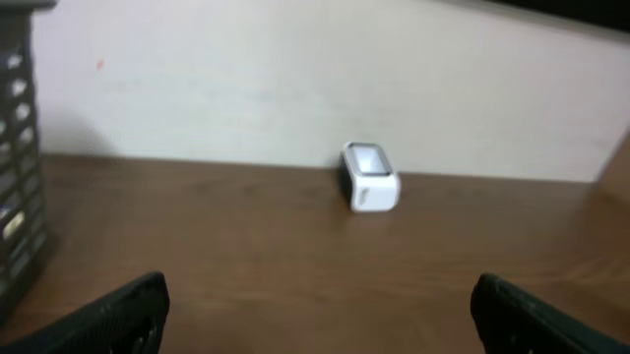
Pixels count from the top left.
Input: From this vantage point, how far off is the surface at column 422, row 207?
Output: 0.625 m
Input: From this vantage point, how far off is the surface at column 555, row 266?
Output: 0.521 m
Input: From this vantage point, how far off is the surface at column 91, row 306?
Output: 0.072 m
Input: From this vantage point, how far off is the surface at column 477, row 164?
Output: 0.811 m
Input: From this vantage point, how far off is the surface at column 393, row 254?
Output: 0.485 m
